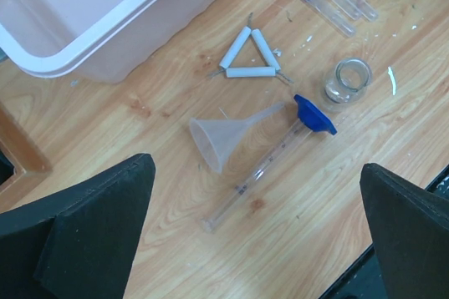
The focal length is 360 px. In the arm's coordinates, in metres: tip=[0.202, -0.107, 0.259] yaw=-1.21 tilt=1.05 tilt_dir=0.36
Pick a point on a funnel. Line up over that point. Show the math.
Funnel: pixel (217, 134)
Going straight down, the gripper lands at: (257, 178)
Offset right in the image ≈ -0.043 m
Offset up in the image ≈ 0.045 m
Image right, in the arm's axes = (cos(yaw), sin(yaw)) = (cos(-1.21), sin(-1.21)) = (0.353, -0.936)
Image up, in the arm's axes = (-sin(yaw), cos(yaw)) = (0.936, 0.353)
Move = offset right × image right + offset up × image up = -0.043 × (0.353, -0.936) + 0.045 × (0.936, 0.353) = (0.027, 0.056) m
Target = tip + move = (0.202, -0.107) + (0.027, 0.056) = (0.229, -0.051) m
Length of the move = √(0.027² + 0.056²) = 0.062 m
Lined up before the move (within 0.02 m)? 0.062 ≥ 0.02, so no
